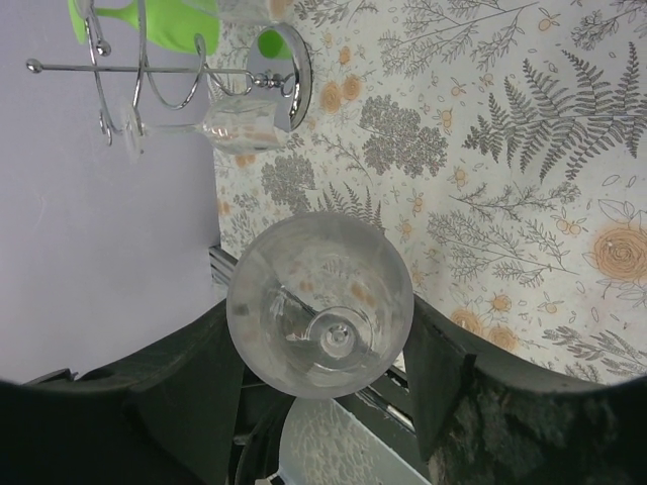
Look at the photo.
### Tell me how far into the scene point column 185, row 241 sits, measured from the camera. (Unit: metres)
0.92

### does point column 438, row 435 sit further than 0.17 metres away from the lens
Nope.

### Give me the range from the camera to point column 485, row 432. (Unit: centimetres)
6

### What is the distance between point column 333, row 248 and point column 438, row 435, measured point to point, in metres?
0.06

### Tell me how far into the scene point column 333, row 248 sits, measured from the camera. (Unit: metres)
0.12

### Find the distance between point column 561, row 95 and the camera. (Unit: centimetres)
31

